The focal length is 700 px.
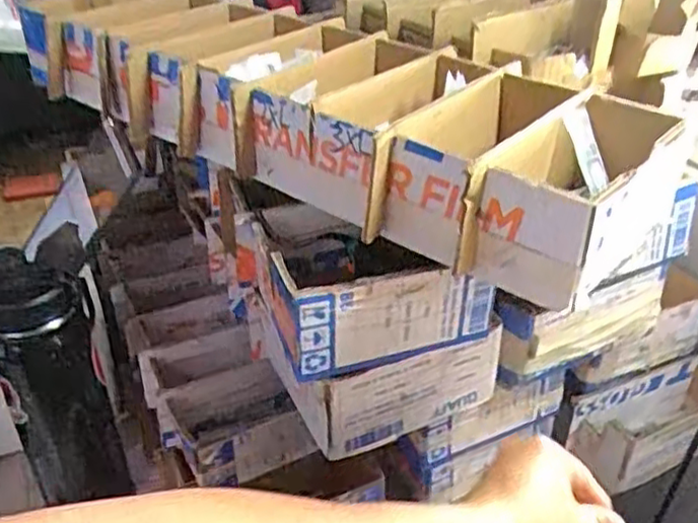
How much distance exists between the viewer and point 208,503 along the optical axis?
0.329 m

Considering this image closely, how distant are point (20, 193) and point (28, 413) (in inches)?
35.27

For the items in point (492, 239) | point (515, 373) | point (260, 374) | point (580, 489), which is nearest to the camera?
point (492, 239)

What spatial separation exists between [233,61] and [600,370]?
1.516 feet

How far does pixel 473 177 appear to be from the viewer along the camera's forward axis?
41.0cm

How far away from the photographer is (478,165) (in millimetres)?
408

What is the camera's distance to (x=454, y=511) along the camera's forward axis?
1.363 ft

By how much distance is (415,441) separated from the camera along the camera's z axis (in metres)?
0.625

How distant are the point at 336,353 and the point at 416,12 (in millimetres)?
482

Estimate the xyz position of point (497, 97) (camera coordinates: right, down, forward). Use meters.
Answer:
(0.119, -0.131, 0.557)

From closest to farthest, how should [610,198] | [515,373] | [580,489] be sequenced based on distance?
[610,198] < [580,489] < [515,373]

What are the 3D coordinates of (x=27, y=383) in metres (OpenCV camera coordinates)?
(-0.272, 0.104, 0.617)

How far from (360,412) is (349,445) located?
33 millimetres

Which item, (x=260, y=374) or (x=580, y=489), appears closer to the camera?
(x=580, y=489)

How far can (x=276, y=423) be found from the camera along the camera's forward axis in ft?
2.038

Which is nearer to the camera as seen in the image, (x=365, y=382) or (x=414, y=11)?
(x=365, y=382)

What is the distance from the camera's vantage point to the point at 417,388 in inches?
21.58

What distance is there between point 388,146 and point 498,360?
0.218 m

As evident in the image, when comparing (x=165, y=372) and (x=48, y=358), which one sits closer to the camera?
(x=48, y=358)

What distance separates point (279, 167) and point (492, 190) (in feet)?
0.649

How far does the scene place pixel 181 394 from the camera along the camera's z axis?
24.90 inches

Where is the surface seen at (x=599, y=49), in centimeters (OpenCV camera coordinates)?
(23.7, -20.2, 65.5)

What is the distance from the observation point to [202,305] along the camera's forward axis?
0.738 m
